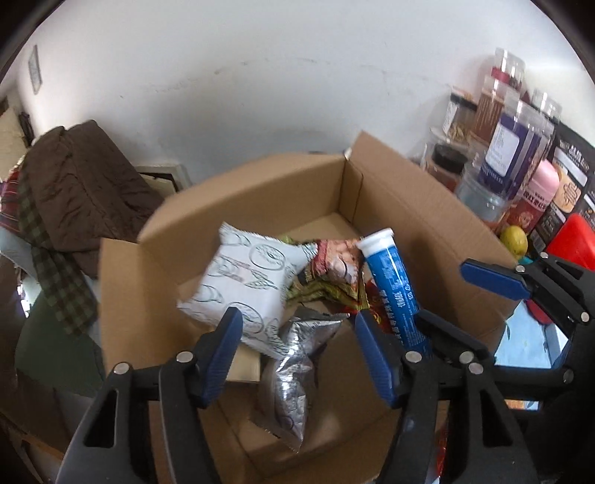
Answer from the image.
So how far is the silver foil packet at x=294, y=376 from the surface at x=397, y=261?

11.7 centimeters

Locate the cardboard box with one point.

x=428, y=194

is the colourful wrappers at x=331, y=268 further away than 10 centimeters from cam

yes

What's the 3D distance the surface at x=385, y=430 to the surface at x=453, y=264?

16.0 centimeters

